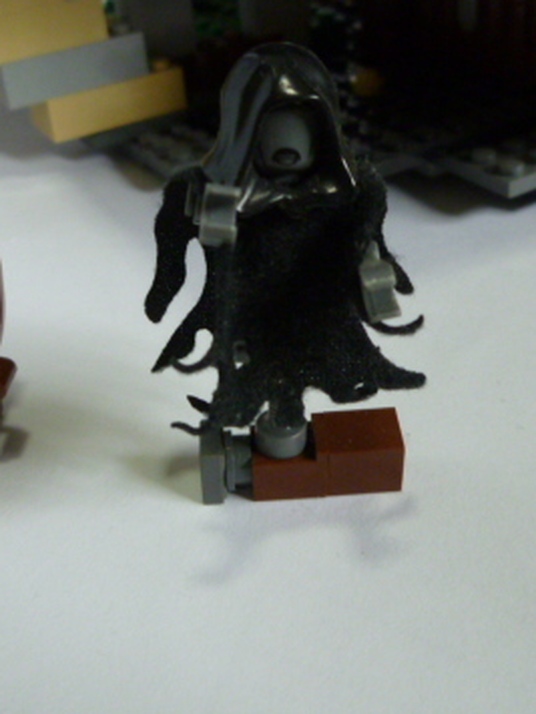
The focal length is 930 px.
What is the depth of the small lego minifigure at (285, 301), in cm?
11.0
